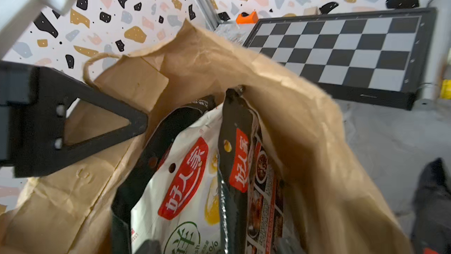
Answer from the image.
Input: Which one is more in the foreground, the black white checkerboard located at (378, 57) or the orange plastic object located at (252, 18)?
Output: black white checkerboard
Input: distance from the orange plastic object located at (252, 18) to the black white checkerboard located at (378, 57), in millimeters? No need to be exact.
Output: 389
